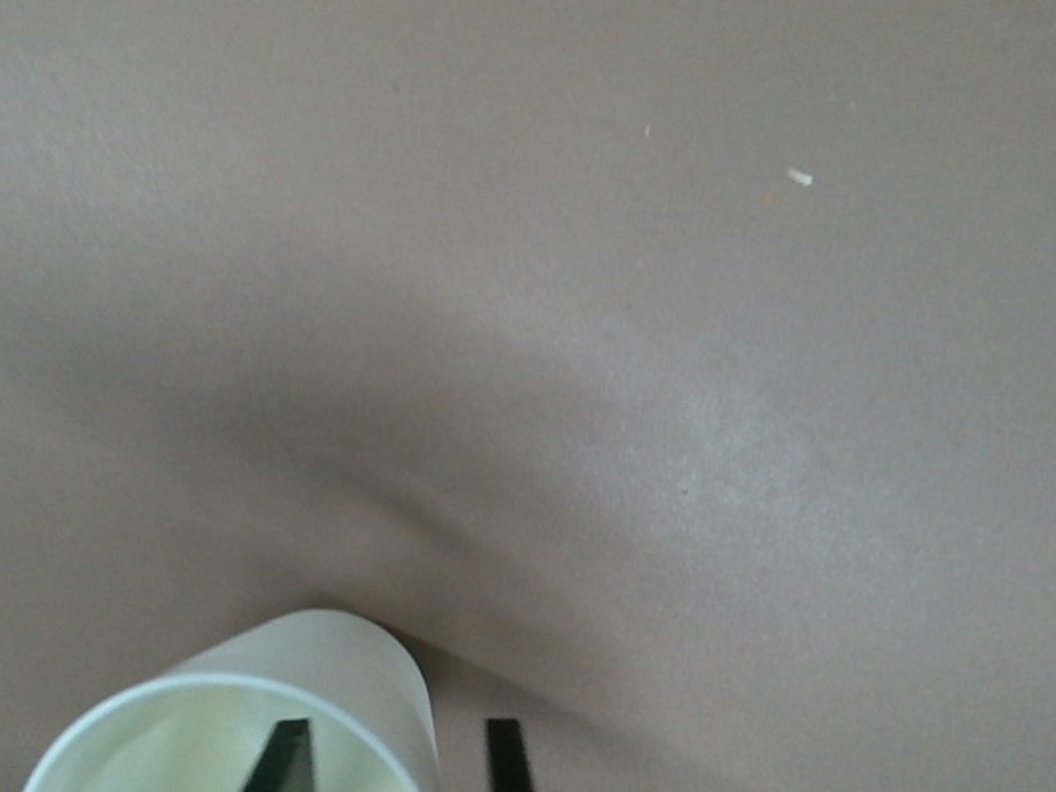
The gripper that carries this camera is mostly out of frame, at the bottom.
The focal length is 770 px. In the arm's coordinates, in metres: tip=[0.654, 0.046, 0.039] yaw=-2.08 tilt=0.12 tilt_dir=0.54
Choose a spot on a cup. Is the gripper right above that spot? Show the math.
Cup: at (175, 743)
Spot straight below the gripper: (419, 700)
Offset right in the image ≈ -0.051 m
Offset up in the image ≈ 0.000 m
Image right, in the arm's axes = (cos(yaw), sin(yaw)) = (cos(-2.08), sin(-2.08)) = (-0.487, -0.873)
Image up, in the arm's axes = (-sin(yaw), cos(yaw)) = (0.873, -0.487)
Move = offset right × image right + offset up × image up = -0.051 × (-0.487, -0.873) + 0.000 × (0.873, -0.487) = (0.025, 0.045) m
New position = tip + move = (0.654, 0.046) + (0.025, 0.045) = (0.679, 0.091) m
Distance to move = √(0.025² + 0.045²) = 0.051 m
Lined up (within 0.02 m)? 0.051 ≥ 0.02, so no
